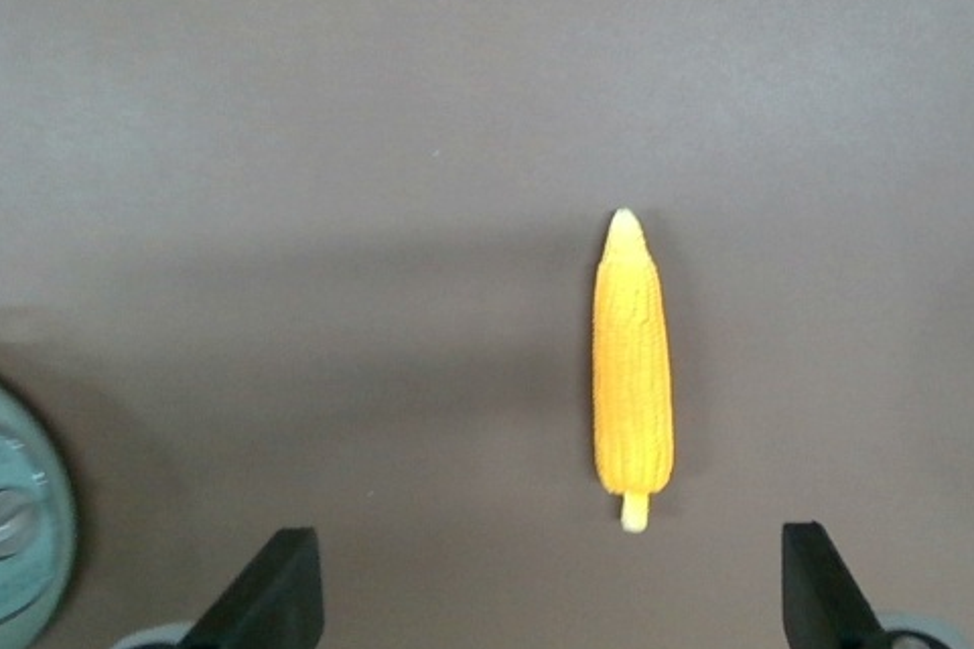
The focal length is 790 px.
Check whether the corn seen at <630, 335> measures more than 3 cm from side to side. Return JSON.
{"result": true}
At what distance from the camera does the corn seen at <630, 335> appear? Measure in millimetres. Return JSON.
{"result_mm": 486}
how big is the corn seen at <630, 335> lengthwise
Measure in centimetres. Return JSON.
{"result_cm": 21.0}
